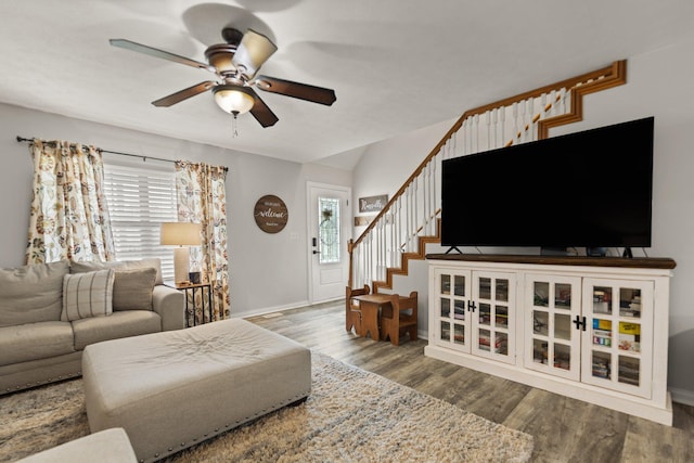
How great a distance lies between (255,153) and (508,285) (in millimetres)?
3792

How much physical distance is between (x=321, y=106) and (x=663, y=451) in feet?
11.1

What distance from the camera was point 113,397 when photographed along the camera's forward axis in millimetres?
1494

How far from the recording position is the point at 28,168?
3.08 m

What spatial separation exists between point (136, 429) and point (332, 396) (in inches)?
48.0

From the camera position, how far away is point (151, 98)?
2842mm

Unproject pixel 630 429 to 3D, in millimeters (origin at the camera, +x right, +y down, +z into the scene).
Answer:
(1696, 1187, 1878)

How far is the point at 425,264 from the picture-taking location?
352 cm

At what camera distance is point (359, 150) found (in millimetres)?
5910

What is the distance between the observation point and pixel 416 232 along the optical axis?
11.8 feet

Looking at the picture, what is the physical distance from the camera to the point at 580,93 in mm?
2535

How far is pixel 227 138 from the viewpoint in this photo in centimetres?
399

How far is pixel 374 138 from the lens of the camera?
160 inches

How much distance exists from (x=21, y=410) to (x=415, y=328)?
3.29 meters

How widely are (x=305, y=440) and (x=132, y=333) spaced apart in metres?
1.94

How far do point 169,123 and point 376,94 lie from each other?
7.54 ft

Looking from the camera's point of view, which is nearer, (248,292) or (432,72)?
(432,72)

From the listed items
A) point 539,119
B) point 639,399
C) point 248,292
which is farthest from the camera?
point 248,292

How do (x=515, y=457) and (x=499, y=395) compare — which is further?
(x=499, y=395)

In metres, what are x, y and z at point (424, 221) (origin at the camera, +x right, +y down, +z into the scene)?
(0.87, -0.11, 3.53)

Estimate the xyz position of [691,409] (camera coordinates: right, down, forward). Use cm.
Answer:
(227, 117, 207)

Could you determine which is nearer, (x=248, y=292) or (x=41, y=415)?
(x=41, y=415)

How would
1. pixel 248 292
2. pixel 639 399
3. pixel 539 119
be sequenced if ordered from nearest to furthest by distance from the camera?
pixel 639 399, pixel 539 119, pixel 248 292
